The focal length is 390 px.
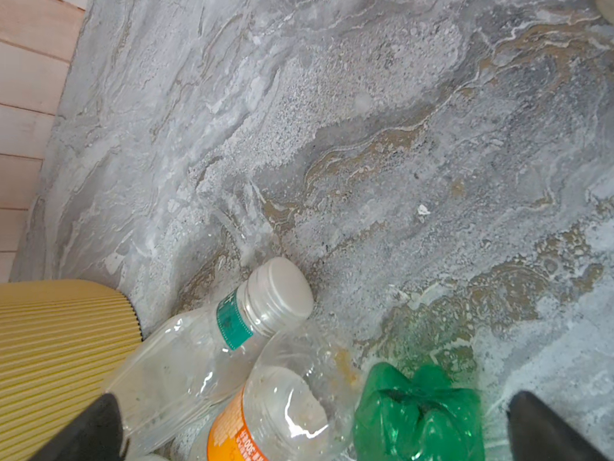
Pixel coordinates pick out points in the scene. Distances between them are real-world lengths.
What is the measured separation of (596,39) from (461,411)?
6.53 inches

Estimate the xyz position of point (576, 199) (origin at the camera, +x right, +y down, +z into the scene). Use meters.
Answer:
(0.121, -0.013, 0.171)

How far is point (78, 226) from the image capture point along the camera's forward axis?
0.466 metres

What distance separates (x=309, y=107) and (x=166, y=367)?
183 millimetres

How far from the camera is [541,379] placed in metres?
0.184

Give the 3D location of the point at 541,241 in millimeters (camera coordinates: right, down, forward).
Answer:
(109, 4, 181)

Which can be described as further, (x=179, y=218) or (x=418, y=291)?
(x=179, y=218)

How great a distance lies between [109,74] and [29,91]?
15.7cm

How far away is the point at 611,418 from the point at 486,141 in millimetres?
124

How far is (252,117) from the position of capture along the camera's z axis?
293 mm

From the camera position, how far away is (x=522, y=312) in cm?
18.7

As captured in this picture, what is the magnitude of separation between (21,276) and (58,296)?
275 mm

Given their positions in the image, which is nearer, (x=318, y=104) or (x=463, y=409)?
(x=463, y=409)

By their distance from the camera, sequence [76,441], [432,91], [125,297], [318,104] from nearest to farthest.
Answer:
[76,441]
[432,91]
[318,104]
[125,297]

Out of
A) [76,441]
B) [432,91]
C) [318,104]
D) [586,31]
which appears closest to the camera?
[76,441]

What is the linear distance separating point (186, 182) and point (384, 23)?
0.672ft

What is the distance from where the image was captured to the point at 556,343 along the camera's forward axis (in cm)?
17.9

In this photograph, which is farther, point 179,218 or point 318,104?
point 179,218

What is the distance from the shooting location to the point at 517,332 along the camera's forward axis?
0.620ft

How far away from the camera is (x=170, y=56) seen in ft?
1.166

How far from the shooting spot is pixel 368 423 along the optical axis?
0.635 feet

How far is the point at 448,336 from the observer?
0.210 m

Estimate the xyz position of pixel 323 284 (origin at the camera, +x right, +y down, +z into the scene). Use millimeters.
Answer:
(11, 31, 258)
